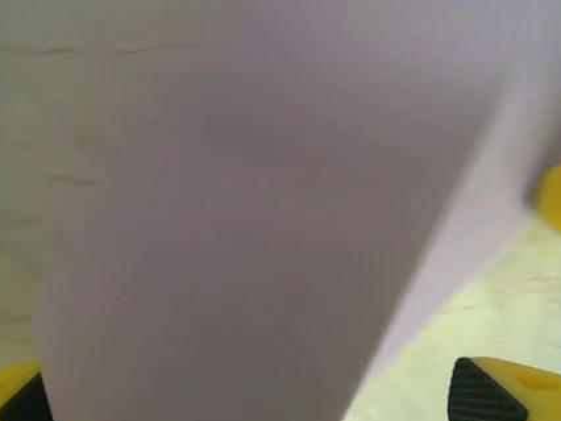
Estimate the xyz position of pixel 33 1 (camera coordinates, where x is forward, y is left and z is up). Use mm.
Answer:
(83, 41, 35)

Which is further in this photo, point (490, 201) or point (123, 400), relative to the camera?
point (490, 201)

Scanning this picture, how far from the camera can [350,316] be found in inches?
5.19

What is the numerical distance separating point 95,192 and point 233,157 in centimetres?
2.8

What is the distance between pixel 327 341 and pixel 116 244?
0.194ft

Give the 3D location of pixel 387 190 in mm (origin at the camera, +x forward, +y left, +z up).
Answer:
(126, -26, 5)

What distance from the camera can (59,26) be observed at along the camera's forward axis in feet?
0.281

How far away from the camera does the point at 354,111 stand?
116 mm

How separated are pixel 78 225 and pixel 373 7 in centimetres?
7.7

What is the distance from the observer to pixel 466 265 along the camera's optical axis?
153 millimetres

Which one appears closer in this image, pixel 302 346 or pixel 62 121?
pixel 62 121

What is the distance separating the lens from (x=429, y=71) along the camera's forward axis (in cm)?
12.2

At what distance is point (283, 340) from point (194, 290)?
0.091 ft

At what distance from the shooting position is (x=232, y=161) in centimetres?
10.7

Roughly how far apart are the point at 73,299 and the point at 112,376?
0.74 inches

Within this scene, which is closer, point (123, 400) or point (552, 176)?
point (123, 400)

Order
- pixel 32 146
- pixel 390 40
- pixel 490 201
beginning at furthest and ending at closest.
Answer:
pixel 490 201
pixel 390 40
pixel 32 146

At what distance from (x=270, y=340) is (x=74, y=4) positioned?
0.269 ft

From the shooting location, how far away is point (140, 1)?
9.1 centimetres

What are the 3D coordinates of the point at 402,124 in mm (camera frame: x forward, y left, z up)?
(122, -29, 20)

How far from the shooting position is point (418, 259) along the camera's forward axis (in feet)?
0.452

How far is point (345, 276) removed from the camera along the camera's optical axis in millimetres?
127

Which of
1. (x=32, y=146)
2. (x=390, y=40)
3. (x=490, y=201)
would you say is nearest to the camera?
(x=32, y=146)
